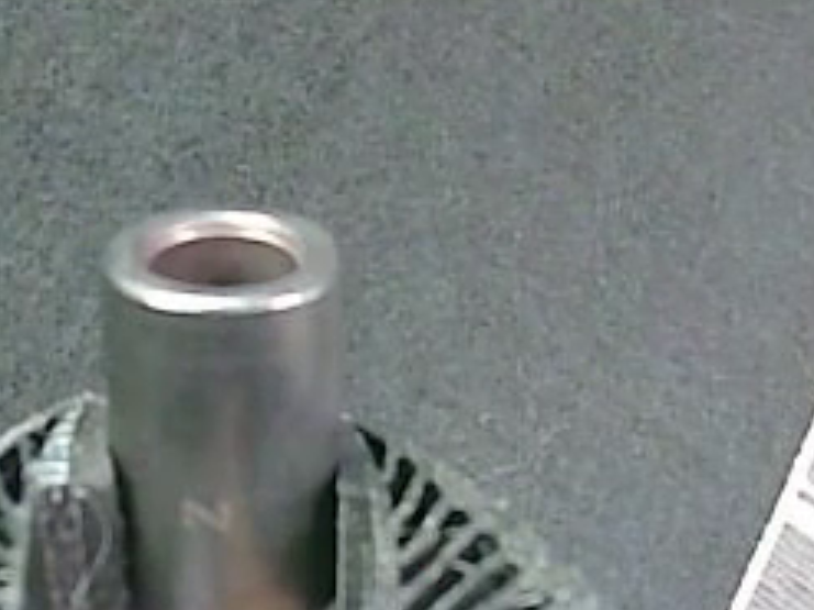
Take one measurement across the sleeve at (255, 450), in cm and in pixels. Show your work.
Actual size: about 1.8 cm
Endpoints: (113, 456), (340, 447)
Size in the image = sqrt((340 - 113)^2 + (456 - 447)^2) = 227 px
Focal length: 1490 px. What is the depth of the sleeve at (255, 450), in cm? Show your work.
Distance from the camera = focal length * actual size / size in the image = 1490 * 1.8 / 227 = 11.8 cm
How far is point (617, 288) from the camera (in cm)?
25.0
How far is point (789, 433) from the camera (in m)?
0.249
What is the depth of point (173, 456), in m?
0.117
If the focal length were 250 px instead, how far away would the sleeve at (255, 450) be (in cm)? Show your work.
Distance from the camera = focal length * actual size / size in the image = 250 * 1.8 / 227 = 2.0 cm
